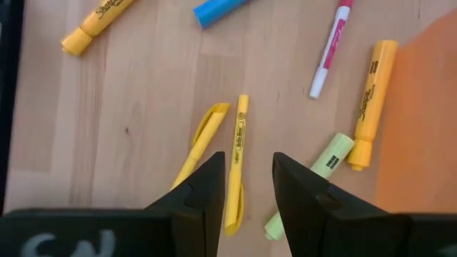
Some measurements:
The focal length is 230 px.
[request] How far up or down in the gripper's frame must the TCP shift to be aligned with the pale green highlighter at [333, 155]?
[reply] down 0.043 m
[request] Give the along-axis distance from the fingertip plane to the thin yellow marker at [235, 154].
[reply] about 0.108 m
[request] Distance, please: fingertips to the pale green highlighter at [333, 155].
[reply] about 0.135 m
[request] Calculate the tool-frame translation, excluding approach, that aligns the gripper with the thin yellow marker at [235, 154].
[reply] left 0.005 m, down 0.048 m
